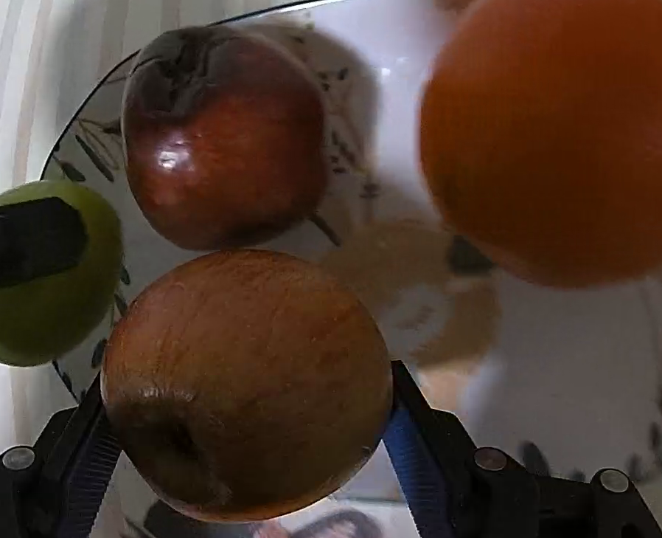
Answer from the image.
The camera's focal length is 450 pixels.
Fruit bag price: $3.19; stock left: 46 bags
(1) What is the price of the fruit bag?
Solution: $3.19
(2) Any idea how far point (561, 66) is from the large orange near (569, 126)? [cm] Number only.
Solution: 1
(3) Has the brown-red apple near (244, 384) got more than 4 cm of space between it and the camera? (yes/no)
Solution: yes
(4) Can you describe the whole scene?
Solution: A black gripper reaches in from the bottom of the view, with a brownish-red fruit between its fingers. Around it are a dark red fruit with a wrinkled dark patch, a round orange one and a green one partly covered by something dark. Below them is a pale plate with a leafy pattern, resting on a striped surface.
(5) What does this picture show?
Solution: It shows a robot gripper around a brownish-red fruit, with other fruit nearby and a patterned plate underneath.
(6) Can you see whether the large orange near (569, 126) or the dark red apple near (222, 133) is farther from the camera?
Solution: dark red apple
